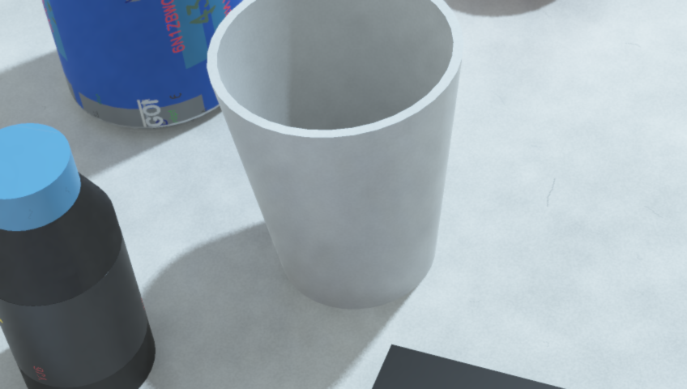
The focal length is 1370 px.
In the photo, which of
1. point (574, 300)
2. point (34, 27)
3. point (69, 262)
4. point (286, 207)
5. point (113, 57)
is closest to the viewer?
point (69, 262)

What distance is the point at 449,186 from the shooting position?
1.611 feet

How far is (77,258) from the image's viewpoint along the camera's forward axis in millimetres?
391

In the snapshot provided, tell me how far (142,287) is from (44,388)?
0.056 meters

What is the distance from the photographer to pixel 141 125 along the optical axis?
51.9 cm

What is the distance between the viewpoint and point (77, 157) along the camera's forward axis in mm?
518

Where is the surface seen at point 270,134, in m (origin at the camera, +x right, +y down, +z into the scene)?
(-0.021, -0.017, 0.388)

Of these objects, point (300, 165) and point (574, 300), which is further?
point (574, 300)

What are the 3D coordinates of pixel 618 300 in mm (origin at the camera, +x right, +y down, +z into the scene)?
(90, 35, 449)

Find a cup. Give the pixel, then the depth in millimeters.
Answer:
[348,181], 399 millimeters

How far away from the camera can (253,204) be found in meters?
0.493

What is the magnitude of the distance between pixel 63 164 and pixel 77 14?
119 mm

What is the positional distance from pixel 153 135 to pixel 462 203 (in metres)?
0.123

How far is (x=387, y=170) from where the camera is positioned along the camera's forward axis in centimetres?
40.0

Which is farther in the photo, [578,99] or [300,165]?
[578,99]

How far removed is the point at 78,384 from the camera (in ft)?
1.392

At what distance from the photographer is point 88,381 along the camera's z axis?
0.424m

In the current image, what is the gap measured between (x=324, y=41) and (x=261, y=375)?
0.362 ft
